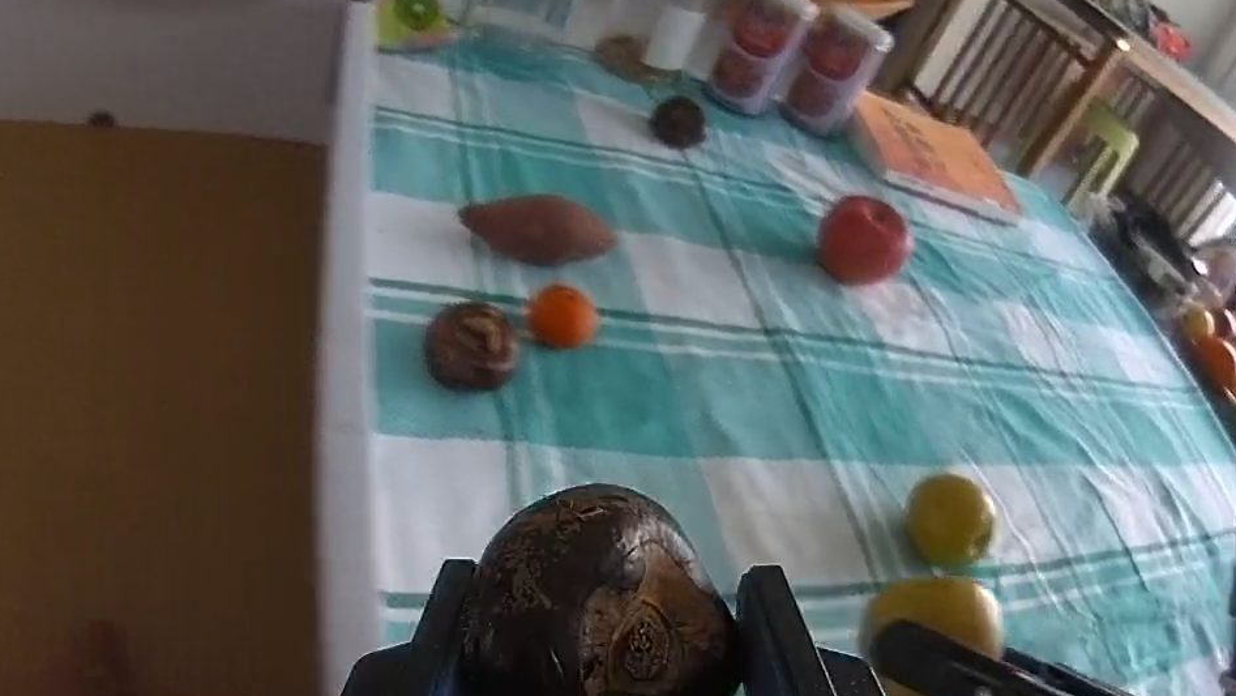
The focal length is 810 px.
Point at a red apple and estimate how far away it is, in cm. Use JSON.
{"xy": [867, 240], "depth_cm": 53.7}
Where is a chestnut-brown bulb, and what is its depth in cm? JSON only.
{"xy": [599, 635], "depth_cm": 9.9}
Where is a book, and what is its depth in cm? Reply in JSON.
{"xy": [926, 158], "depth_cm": 75.2}
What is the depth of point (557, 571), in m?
0.104
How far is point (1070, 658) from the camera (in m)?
0.393
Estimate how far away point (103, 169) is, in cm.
37.6
